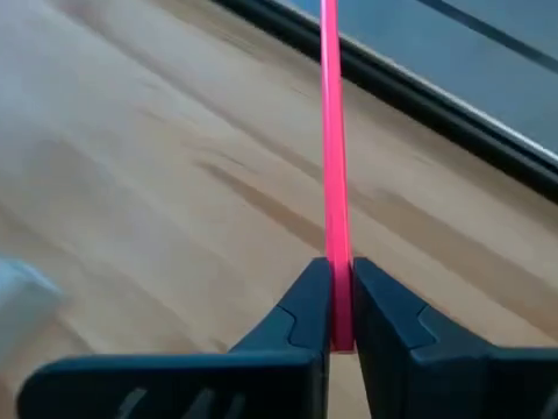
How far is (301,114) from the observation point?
12.27 inches

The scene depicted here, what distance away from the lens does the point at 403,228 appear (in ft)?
0.879

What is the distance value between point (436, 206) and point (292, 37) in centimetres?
19.6

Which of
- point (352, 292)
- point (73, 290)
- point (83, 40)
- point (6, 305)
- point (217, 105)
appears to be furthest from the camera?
point (83, 40)

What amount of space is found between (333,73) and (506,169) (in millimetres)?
227

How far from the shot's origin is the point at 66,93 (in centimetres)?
32.4

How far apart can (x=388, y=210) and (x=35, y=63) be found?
0.322 metres

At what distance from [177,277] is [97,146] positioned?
0.418ft

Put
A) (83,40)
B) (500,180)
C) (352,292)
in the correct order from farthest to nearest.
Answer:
(83,40)
(500,180)
(352,292)

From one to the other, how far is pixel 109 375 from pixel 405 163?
0.283 meters

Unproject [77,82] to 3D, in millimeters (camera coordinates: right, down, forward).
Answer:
(-168, -107, 329)

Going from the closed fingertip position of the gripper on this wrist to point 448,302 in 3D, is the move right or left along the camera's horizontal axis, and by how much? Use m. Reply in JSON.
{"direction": "right", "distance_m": 0.095}

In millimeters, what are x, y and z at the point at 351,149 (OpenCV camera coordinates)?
(58, -48, 297)

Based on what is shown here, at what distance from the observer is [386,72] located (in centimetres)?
31.4

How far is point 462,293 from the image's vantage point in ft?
0.810

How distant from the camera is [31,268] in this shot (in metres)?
0.263

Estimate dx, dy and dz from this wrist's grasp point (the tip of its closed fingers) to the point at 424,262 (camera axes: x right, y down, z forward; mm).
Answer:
(83, 18, 149)

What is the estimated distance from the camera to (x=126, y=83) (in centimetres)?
32.8

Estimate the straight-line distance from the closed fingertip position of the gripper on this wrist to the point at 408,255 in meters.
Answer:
0.169

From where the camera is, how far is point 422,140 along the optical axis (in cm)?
29.9

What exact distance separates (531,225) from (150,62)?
338 millimetres

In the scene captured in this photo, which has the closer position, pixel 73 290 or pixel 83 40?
pixel 73 290

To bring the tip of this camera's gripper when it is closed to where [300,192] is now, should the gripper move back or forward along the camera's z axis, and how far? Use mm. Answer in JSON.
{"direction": "forward", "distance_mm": 174}

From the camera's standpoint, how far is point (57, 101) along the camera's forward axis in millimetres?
321

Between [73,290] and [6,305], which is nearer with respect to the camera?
[6,305]

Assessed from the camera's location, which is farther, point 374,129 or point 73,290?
point 374,129

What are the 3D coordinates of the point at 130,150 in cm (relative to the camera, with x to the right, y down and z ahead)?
(-11.3, -4.5, 30.0)
